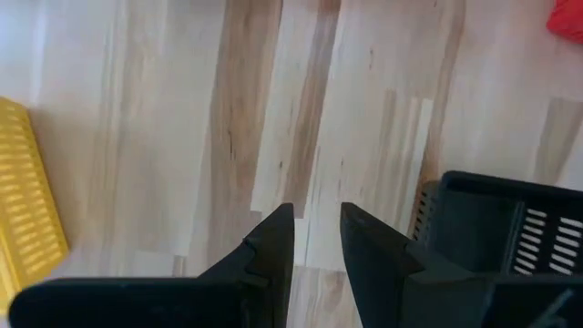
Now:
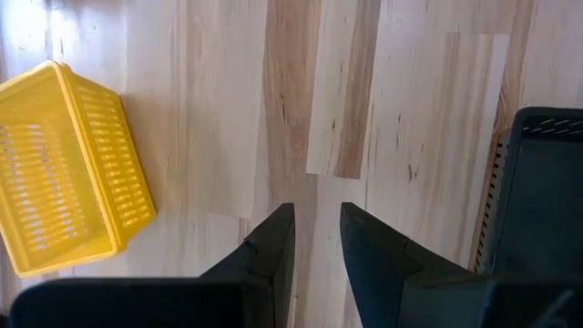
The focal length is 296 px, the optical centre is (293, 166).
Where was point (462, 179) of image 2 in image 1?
[393, 220]
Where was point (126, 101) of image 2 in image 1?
[36, 116]
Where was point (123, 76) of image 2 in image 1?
[35, 86]
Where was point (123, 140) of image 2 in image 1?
[30, 165]
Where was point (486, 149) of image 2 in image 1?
[413, 194]
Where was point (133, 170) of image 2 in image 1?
[42, 201]
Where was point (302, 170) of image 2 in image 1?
[247, 207]
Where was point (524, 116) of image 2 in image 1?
[449, 177]
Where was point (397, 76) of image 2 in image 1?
[342, 123]
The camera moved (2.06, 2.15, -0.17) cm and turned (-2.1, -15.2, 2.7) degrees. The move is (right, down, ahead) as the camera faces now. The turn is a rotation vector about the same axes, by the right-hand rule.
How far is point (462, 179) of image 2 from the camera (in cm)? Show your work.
In image 1: (393, 220)
Lens distortion: small
Without the rotation = (393, 220) rotated by (2.1, 15.2, -2.7) degrees = (493, 208)
Disparity in x = 493 - 462 = 31 px
Pixels from centre = 493 - 293 = 200 px
Depth = (focal length * move right - pixels from centre * move ahead) / disparity = (296 * 2.06 - 200 * (-0.17)) / 31 = (609.76 - (-34)) / 31 = 643.76 / 31 = 20.8 cm
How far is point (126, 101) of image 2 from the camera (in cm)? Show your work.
In image 1: (36, 116)
Lens distortion: small
Without the rotation = (36, 116) rotated by (2.1, 15.2, -2.7) degrees = (147, 122)
Disparity in x = 147 - 126 = 21 px
Pixels from centre = 147 - 293 = -146 px
Depth = (focal length * move right - pixels from centre * move ahead) / disparity = (296 * 2.06 - (-146) * (-0.17)) / 21 = (609.76 - 24.82) / 21 = 584.94 / 21 = 27.9 cm
